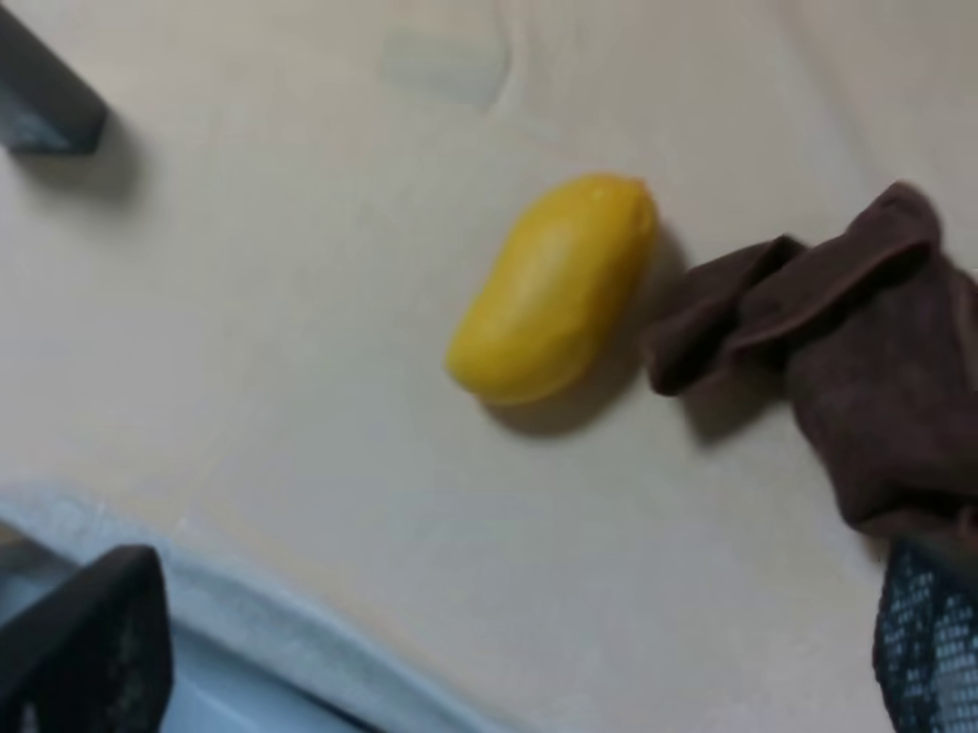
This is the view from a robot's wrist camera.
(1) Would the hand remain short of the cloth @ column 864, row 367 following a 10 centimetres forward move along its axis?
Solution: yes
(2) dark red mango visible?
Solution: no
